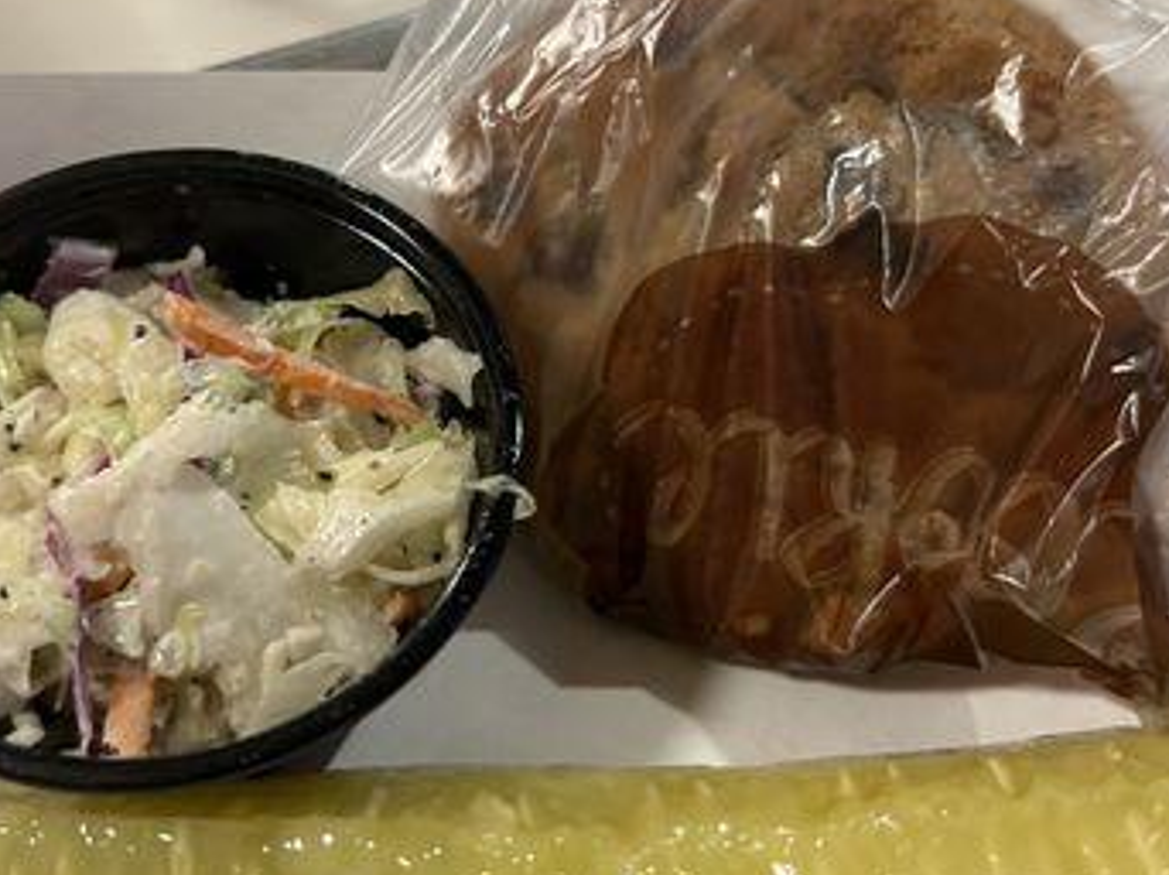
Input: Guess the length of the shredded carrot at pixel [278, 360]. Answer in centimetres.
Output: ~2.7 centimetres
Input: How wide does the hand have to open to take the shredded carrot at pixel [278, 360] (centimetres)?
Output: ~0.3 centimetres
Input: How far does the black plastic cup at pixel [148, 227] sit from the coleslaw at pixel [165, 500] (centimetres)?
Output: ~4.2 centimetres
